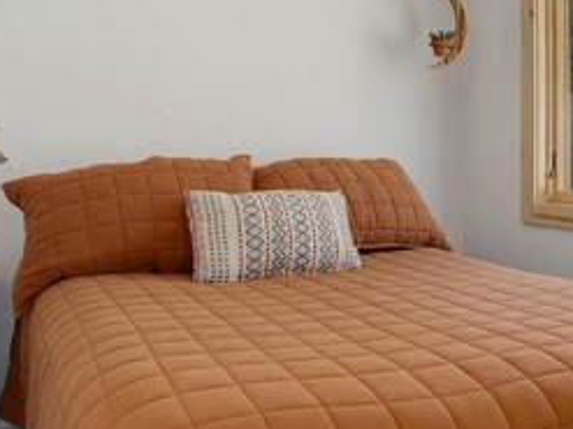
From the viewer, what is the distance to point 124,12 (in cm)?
307

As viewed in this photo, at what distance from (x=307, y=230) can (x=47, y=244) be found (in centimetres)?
81

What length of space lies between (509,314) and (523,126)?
5.53 feet

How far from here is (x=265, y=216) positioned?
8.09 ft

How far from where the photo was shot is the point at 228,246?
2.39m

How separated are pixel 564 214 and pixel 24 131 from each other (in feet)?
7.11

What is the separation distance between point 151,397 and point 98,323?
56 centimetres

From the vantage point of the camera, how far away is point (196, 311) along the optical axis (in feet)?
6.32

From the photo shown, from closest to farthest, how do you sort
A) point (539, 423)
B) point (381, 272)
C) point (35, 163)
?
point (539, 423) → point (381, 272) → point (35, 163)

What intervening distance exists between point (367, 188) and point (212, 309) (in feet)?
3.60

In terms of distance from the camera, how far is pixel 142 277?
2.43 metres

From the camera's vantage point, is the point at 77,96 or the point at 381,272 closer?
the point at 381,272

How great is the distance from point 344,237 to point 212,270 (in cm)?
47

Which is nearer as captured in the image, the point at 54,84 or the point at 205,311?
the point at 205,311

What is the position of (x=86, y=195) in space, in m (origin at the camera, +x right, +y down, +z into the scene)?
(-0.63, -0.07, 2.55)

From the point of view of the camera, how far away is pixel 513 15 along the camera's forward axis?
3.32 meters

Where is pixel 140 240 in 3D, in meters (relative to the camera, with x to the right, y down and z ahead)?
(-0.45, 0.07, 2.50)

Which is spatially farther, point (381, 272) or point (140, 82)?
point (140, 82)

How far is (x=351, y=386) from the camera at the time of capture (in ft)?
4.39

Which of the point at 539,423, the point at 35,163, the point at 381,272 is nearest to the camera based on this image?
the point at 539,423

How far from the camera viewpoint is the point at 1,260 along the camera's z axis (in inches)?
116

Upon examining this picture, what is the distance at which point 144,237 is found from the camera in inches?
98.5

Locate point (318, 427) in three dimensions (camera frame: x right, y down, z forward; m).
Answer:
(0.06, 0.33, 1.21)
